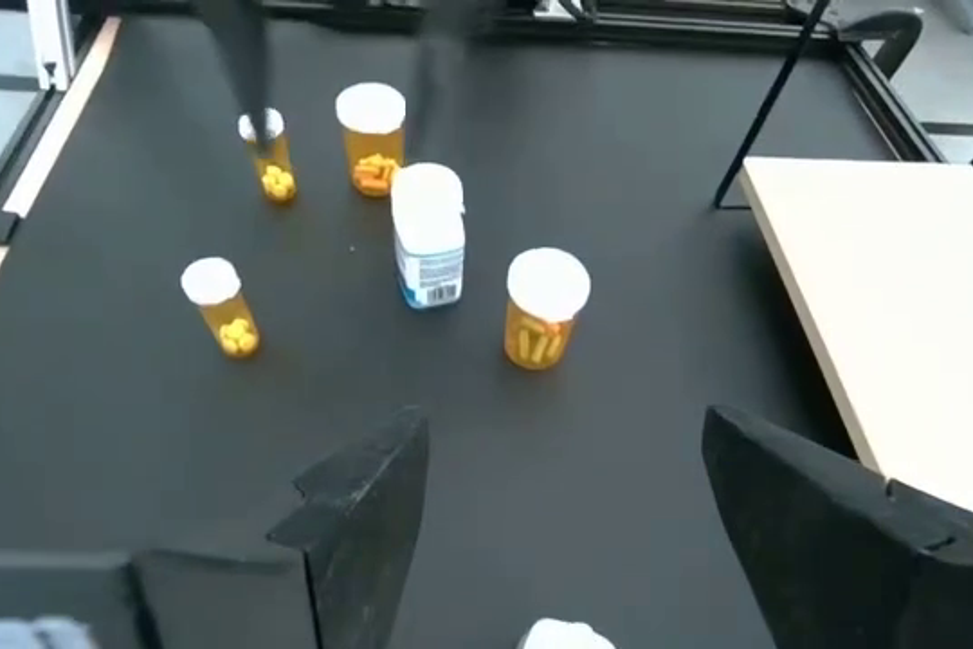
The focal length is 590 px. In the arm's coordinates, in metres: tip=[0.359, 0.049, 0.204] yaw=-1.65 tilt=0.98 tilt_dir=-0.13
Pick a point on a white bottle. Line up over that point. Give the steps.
White bottle: pixel (427, 208)
Spot straight below the gripper: (497, 620)
Offset right in the image ≈ -0.046 m
Offset up in the image ≈ 0.193 m
Image right, in the arm's axes = (cos(yaw), sin(yaw)) = (cos(-1.65), sin(-1.65)) = (-0.079, -0.997)
Image up, in the arm's axes = (-sin(yaw), cos(yaw)) = (0.997, -0.079)
Move = offset right × image right + offset up × image up = -0.046 × (-0.079, -0.997) + 0.193 × (0.997, -0.079) = (0.196, 0.031) m
Target = tip + move = (0.359, 0.049) + (0.196, 0.031) = (0.555, 0.080) m
Length of the move = √(0.196² + 0.031²) = 0.198 m
Lined up already (within 0.02 m)? 0.198 ≥ 0.02, so no
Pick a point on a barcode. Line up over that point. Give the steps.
Barcode: pixel (440, 294)
Spot straight below the gripper: (497, 620)
Offset right in the image ≈ -0.040 m
Offset up in the image ≈ 0.186 m
Image right, in the arm's axes = (cos(yaw), sin(yaw)) = (cos(-1.65), sin(-1.65)) = (-0.079, -0.997)
Image up, in the arm's axes = (-sin(yaw), cos(yaw)) = (0.997, -0.079)
Move = offset right × image right + offset up × image up = -0.040 × (-0.079, -0.997) + 0.186 × (0.997, -0.079) = (0.189, 0.025) m
Target = tip + move = (0.359, 0.049) + (0.189, 0.025) = (0.548, 0.074) m
Length of the move = √(0.189² + 0.025²) = 0.191 m
Lined up already (within 0.02 m)? 0.191 ≥ 0.02, so no
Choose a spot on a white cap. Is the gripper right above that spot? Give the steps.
White cap: pixel (368, 105)
Spot straight below the gripper: (497, 620)
Offset right in the image ≈ -0.096 m
Offset up in the image ≈ 0.304 m
Image right, in the arm's axes = (cos(yaw), sin(yaw)) = (cos(-1.65), sin(-1.65)) = (-0.079, -0.997)
Image up, in the arm's axes = (-sin(yaw), cos(yaw)) = (0.997, -0.079)
Move = offset right × image right + offset up × image up = -0.096 × (-0.079, -0.997) + 0.304 × (0.997, -0.079) = (0.311, 0.072) m
Target = tip + move = (0.359, 0.049) + (0.311, 0.072) = (0.670, 0.121) m
Length of the move = √(0.311² + 0.072²) = 0.319 m
Lined up (within 0.02 m)? 0.319 ≥ 0.02, so no
